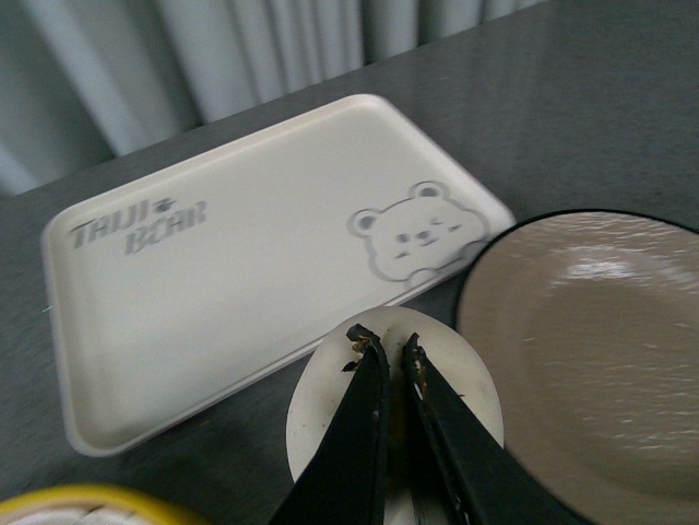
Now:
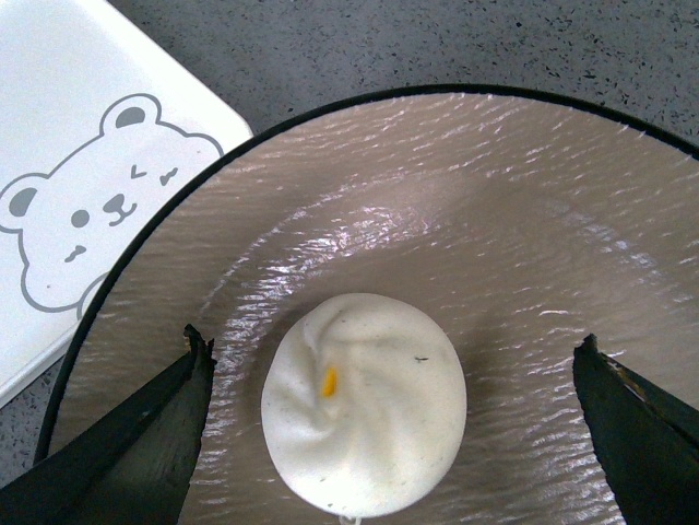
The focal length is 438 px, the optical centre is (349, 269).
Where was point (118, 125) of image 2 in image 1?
[421, 195]
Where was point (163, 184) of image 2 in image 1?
[450, 231]
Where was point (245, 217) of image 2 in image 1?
[534, 250]
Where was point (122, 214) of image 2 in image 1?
[427, 242]
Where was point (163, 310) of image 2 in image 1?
[498, 280]
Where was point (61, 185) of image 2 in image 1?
[389, 219]
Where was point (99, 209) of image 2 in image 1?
[413, 236]
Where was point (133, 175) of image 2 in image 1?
[432, 223]
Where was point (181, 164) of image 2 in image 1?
[461, 224]
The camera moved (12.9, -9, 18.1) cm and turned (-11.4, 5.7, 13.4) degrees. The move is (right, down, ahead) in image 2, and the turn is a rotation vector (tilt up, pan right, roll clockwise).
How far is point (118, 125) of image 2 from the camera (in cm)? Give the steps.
In image 1: (421, 195)
Lens distortion: small
With the camera's turn undone = (421, 195) rotated by (11.4, -5.7, -13.4) degrees = (350, 92)
Shift in x = 350 - 118 = 232 px
Pixels from centre = 350 - 349 = 1 px
Depth = (focal length * move right - pixels from centre * move ahead) / shift = (438 * 12.9 - 1 * 18.1) / 232 = (5650.2 - 18.1) / 232 = 5632.1 / 232 = 24.3 cm
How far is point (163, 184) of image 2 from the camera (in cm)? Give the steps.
In image 1: (450, 231)
Lens distortion: small
With the camera's turn undone = (450, 231) rotated by (11.4, -5.7, -13.4) degrees = (386, 124)
Shift in x = 386 - 163 = 223 px
Pixels from centre = 386 - 349 = 37 px
Depth = (focal length * move right - pixels from centre * move ahead) / shift = (438 * 12.9 - 37 * 18.1) / 223 = (5650.2 - 669.7) / 223 = 4980.5 / 223 = 22.3 cm
